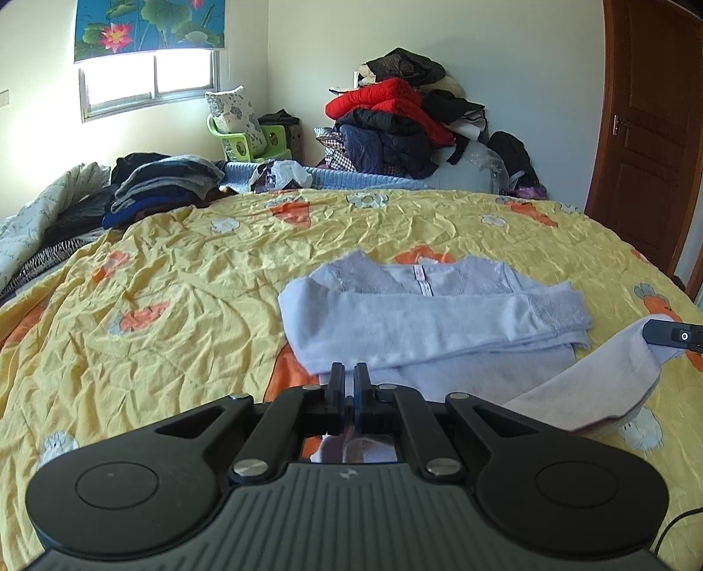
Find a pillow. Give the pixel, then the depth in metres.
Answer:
[234,112], 1.887 metres

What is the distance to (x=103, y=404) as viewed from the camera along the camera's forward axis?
0.835 feet

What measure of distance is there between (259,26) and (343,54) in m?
0.902

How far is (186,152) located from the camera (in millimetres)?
1989

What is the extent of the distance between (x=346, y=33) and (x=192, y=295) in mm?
2455

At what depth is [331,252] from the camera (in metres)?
0.521

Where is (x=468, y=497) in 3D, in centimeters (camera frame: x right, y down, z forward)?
(2.3, 3.9, 5.0)

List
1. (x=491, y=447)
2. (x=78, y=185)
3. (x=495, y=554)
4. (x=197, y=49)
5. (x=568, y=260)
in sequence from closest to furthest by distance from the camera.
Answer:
(x=495, y=554)
(x=491, y=447)
(x=568, y=260)
(x=78, y=185)
(x=197, y=49)

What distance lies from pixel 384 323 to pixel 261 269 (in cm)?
19.4

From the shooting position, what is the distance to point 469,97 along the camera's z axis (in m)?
1.780

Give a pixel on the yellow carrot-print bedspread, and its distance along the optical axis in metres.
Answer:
(185,290), 0.421 metres

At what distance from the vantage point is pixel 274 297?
0.417m

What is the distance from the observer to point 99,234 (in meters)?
0.678

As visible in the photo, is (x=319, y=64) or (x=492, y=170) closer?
(x=492, y=170)

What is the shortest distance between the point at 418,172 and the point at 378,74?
0.627m

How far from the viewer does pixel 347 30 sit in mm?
1888

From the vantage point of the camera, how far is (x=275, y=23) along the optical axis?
2.095 meters

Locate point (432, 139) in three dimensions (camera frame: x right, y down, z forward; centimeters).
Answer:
(44.8, -80.9, 156.8)

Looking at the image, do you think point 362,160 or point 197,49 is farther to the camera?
point 197,49

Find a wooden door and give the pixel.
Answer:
[650, 132]
